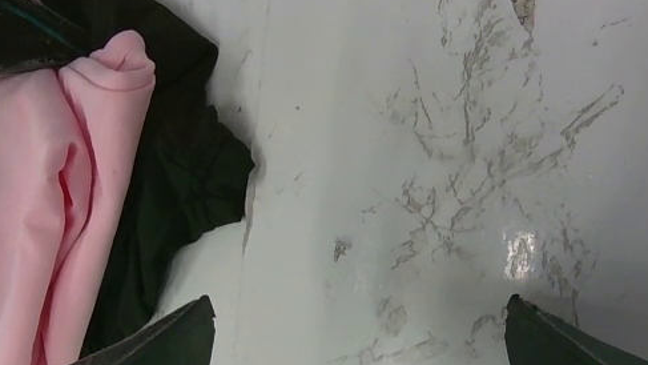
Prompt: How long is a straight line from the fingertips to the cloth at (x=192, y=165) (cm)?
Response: ~11.6 centimeters

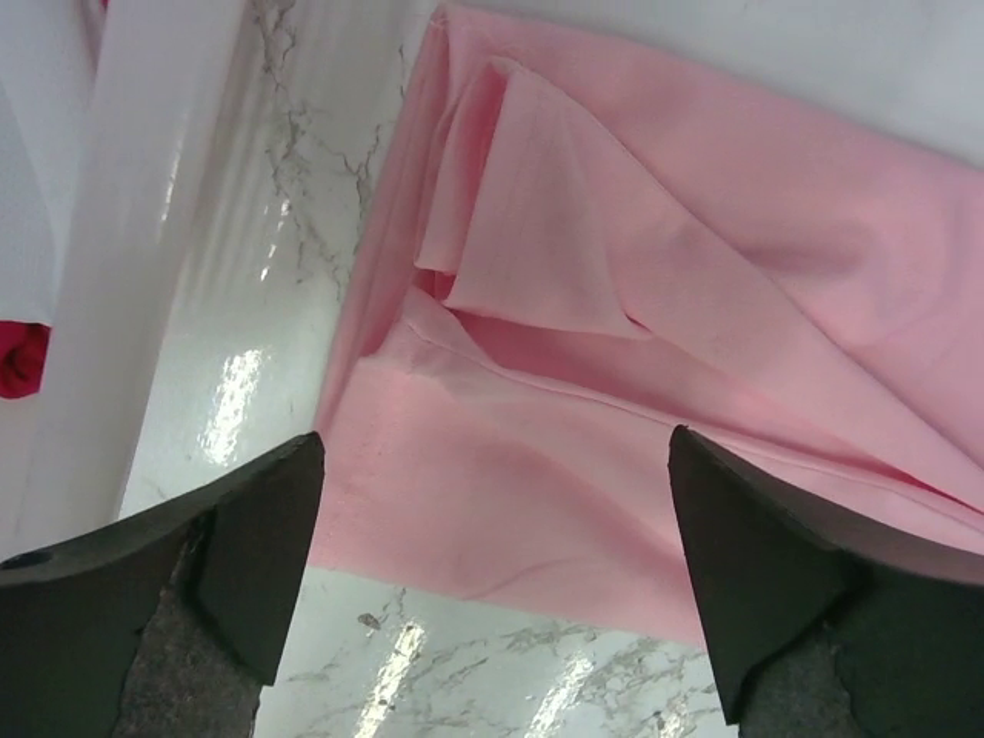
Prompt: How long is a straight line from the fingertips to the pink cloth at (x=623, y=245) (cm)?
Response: ~8.6 centimeters

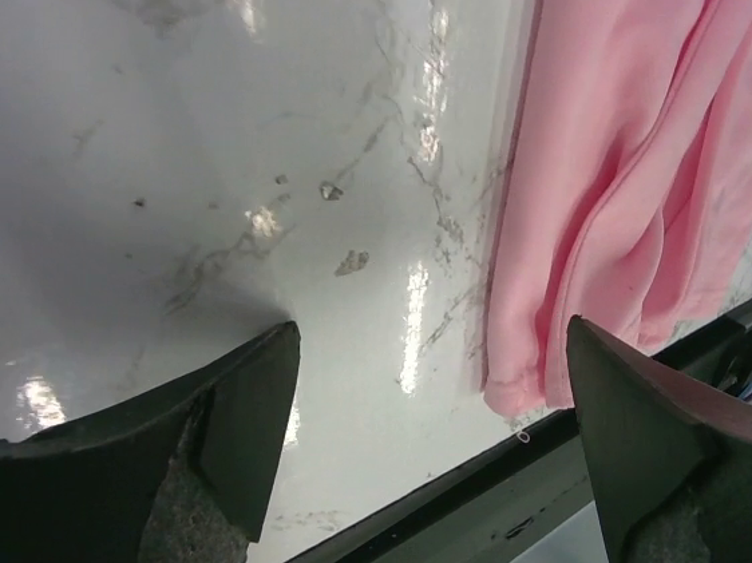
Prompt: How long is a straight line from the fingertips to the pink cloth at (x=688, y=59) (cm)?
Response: ~12.9 centimeters

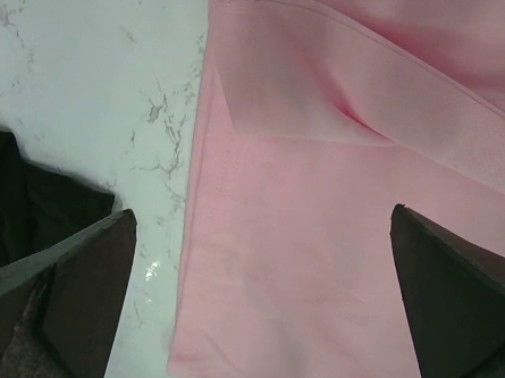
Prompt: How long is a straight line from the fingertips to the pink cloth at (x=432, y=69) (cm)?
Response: ~9.1 centimeters

